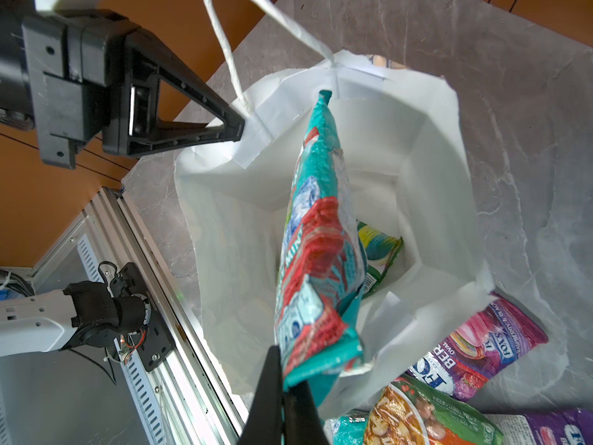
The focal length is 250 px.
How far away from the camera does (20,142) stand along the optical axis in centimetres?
42.2

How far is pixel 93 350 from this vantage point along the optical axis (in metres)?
0.500

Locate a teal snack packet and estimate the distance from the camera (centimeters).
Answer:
(315,270), 8.2 centimeters

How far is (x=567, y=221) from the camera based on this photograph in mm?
335

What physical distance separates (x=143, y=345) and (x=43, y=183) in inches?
15.09

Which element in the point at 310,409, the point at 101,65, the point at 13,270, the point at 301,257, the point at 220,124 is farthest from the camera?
the point at 13,270

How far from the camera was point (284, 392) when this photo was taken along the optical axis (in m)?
0.072

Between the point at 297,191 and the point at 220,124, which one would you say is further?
the point at 220,124

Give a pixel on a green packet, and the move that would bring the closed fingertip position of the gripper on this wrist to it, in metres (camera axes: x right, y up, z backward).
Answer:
(378, 247), offset (0.120, 0.016, -0.263)

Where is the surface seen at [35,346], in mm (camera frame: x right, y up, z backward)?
(-331, -148, -302)

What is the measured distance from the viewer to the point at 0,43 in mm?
110

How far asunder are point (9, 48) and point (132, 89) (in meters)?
0.053

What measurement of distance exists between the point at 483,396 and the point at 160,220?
588mm

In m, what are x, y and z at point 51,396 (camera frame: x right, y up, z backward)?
(-0.518, -0.346, -0.507)

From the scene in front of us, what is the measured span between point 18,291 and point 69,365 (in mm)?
235

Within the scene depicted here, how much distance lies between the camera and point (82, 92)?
0.111 m

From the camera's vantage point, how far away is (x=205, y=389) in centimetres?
42.4

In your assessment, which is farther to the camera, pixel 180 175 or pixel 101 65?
pixel 180 175

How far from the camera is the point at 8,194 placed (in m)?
0.463
